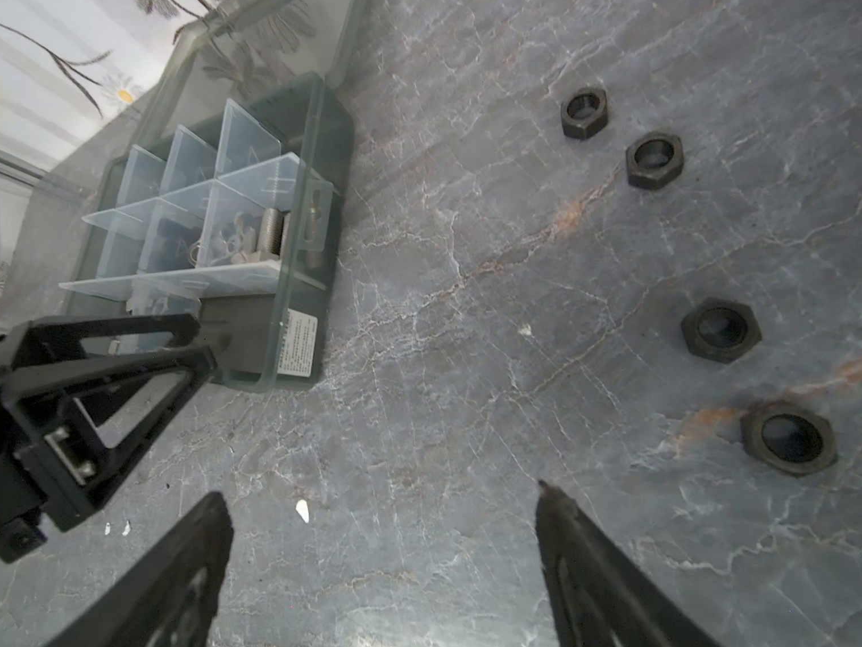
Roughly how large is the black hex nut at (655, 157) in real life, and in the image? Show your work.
Actual size ≈ 2.4 cm
Endpoints: (655, 132), (655, 189)
Apparent size = 189 - 132 = 57 px
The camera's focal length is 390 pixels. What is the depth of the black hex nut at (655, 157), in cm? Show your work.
Distance from the camera = focal length × actual size / apparent size = 390 × 2.4 / 57 = 16.4 cm
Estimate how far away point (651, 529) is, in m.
0.15
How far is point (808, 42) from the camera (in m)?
0.16
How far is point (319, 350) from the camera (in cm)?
24.8
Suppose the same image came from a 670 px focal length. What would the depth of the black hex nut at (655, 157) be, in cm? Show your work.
Distance from the camera = focal length × actual size / apparent size = 670 × 2.4 / 57 = 28.2 cm
